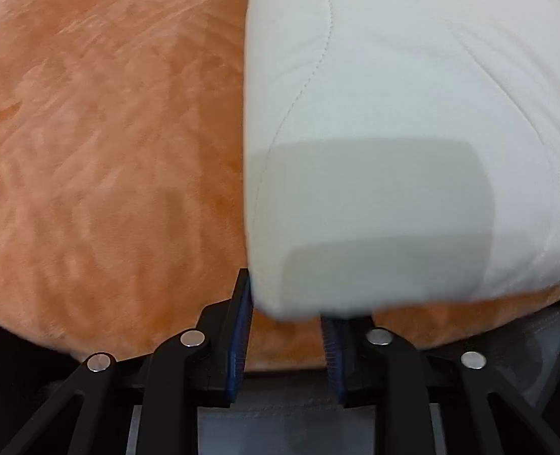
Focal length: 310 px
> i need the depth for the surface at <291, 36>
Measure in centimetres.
10.2
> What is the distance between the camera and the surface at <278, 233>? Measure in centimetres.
10.0
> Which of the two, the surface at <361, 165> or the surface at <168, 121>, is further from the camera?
surface at <168, 121>
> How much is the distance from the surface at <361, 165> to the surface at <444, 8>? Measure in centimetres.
8.6
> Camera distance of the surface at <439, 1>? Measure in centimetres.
9.5
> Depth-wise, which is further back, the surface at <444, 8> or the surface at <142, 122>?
surface at <142, 122>
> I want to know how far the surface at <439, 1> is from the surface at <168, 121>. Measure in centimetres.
15.7
